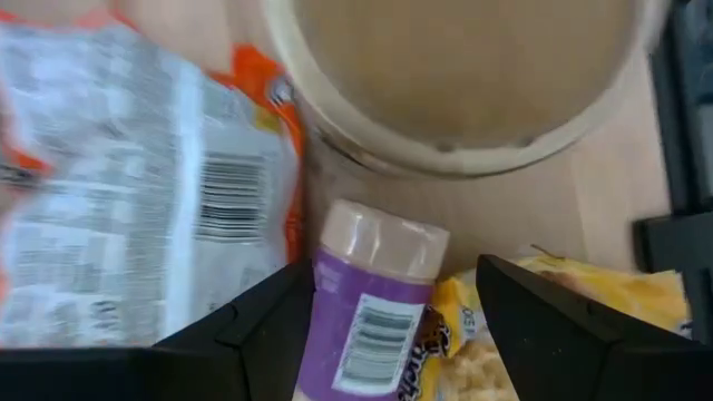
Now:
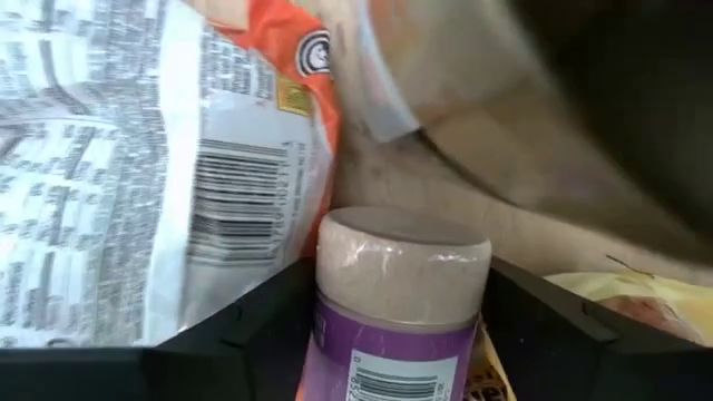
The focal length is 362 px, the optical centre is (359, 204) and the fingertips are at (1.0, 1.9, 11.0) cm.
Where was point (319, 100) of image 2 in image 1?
[287, 123]
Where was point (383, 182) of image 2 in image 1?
[339, 183]
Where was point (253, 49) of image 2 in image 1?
[235, 88]
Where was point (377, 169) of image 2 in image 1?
[332, 175]
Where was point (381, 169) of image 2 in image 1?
[336, 175]
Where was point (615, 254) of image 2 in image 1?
[537, 244]
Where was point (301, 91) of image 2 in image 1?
[273, 116]
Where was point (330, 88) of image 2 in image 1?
[295, 115]
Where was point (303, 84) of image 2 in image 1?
[275, 111]
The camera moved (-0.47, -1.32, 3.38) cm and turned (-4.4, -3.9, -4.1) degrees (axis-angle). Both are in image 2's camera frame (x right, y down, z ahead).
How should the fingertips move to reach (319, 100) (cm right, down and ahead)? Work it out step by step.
In image 1: (287, 123)
Lens distortion: small
Without the rotation = (287, 123) rotated by (4.4, 3.9, 4.1) degrees = (318, 90)
Parallax in y = 90 - 100 = -10 px
Pixels from centre = 90 - 204 = -114 px
Depth = (focal length * move down - pixels from centre * move ahead) / parallax = (362 * (-1.32) - (-114) * 3.38) / (-10) = (-477.84 - (-385.32)) / (-10) = -92.52 / (-10) = 9.3 cm
Right of the camera = (x - centre x) * depth / focal length = (319 - 359) * 9.3 / 362 = -1.0 cm
Down from the camera = (y - centre y) * depth / focal length = (100 - 204) * 9.3 / 362 = -2.7 cm
Offset = (right, down, depth) - fingertips = (-1.0, -2.7, 9.3) - (1.0, 1.9, 11.0) = (-2.0, -4.6, -1.7) cm
Would the fingertips close on that exact spot? no
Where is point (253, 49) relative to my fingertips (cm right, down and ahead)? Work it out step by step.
In image 1: (235, 88)
Lens distortion: small
Without the rotation = (235, 88) rotated by (4.4, 3.9, 4.1) degrees = (268, 51)
Parallax in x = 268 - 253 = 15 px
Pixels from centre = 268 - 359 = -91 px
Depth = (focal length * move right - pixels from centre * move ahead) / parallax = (362 * (-0.47) - (-91) * 3.38) / 15 = (-170.14 - (-307.58)) / 15 = 137.44 / 15 = 9.2 cm
Right of the camera = (x - centre x) * depth / focal length = (253 - 359) * 9.2 / 362 = -2.7 cm
Down from the camera = (y - centre y) * depth / focal length = (49 - 204) * 9.2 / 362 = -3.9 cm
Offset = (right, down, depth) - fingertips = (-2.7, -3.9, 9.2) - (1.0, 1.9, 11.0) = (-3.7, -5.8, -1.8) cm
Would the fingertips close on that exact spot? no
